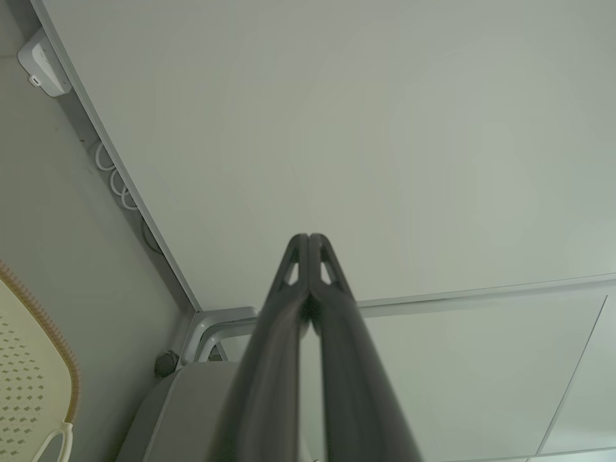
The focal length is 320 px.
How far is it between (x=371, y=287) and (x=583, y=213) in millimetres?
530

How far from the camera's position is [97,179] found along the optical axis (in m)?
0.69

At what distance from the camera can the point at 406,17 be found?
19.26 inches

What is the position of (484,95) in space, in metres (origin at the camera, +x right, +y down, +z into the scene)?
(0.323, -0.249, 0.554)

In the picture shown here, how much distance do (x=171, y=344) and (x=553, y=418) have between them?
1.48 metres

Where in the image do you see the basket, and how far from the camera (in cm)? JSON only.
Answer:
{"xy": [4, 334], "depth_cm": 37.7}

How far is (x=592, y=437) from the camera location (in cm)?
131.6

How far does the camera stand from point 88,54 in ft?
1.75

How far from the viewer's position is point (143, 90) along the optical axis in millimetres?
570

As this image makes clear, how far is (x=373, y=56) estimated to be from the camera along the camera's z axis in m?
0.52

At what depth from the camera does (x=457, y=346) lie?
0.97 metres

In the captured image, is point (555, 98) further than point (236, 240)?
No

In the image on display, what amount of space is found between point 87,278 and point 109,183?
223 mm

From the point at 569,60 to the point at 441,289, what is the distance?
0.58 metres

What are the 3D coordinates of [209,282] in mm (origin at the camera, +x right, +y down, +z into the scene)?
(-266, 137, 857)

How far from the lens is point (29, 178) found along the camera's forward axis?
532 millimetres

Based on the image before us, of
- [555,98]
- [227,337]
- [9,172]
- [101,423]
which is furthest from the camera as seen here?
[227,337]

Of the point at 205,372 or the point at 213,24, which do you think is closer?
the point at 213,24
